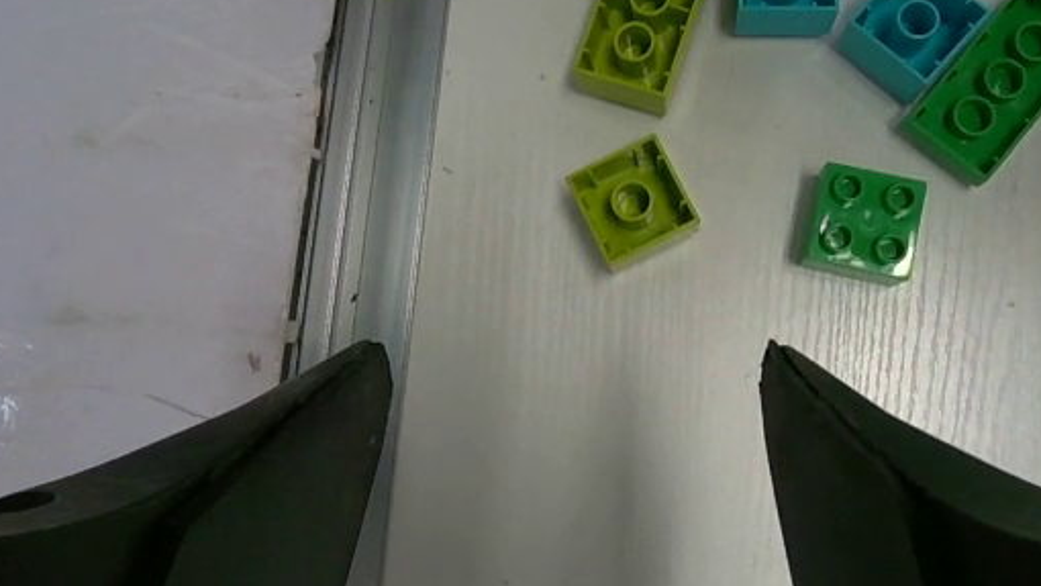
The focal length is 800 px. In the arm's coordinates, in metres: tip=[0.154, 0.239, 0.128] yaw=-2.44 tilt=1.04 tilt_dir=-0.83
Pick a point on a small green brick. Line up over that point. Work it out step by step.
Small green brick: at (862, 231)
Where the gripper would land: (609, 379)
Offset right in the picture: about 0.079 m
Offset up in the picture: about 0.045 m
Picture right, in the arm's axes = (cos(yaw), sin(yaw)) = (cos(-2.44), sin(-2.44)) = (-0.764, -0.645)
Picture up, in the arm's axes = (-sin(yaw), cos(yaw)) = (0.645, -0.764)
Move = offset right * picture right + offset up * picture up = 0.079 * (-0.764, -0.645) + 0.045 * (0.645, -0.764) = (-0.031, -0.085) m
Target = tip + move = (0.154, 0.239) + (-0.031, -0.085) = (0.123, 0.154) m
Distance to move = sqrt((-0.031)^2 + (-0.085)^2) = 0.090 m
Lined up already (within 0.02 m)? 0.090 >= 0.02, so no
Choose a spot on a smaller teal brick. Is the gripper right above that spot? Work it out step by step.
Smaller teal brick: at (917, 23)
Where the gripper would land: (609, 379)
Offset right in the picture: about 0.099 m
Offset up in the picture: about 0.114 m
Picture right, in the arm's axes = (cos(yaw), sin(yaw)) = (cos(-2.44), sin(-2.44)) = (-0.764, -0.645)
Picture up, in the arm's axes = (-sin(yaw), cos(yaw)) = (0.645, -0.764)
Move = offset right * picture right + offset up * picture up = 0.099 * (-0.764, -0.645) + 0.114 * (0.645, -0.764) = (-0.002, -0.151) m
Target = tip + move = (0.154, 0.239) + (-0.002, -0.151) = (0.152, 0.088) m
Distance to move = sqrt((-0.002)^2 + (-0.151)^2) = 0.151 m
Lined up (within 0.02 m)? 0.151 >= 0.02, so no
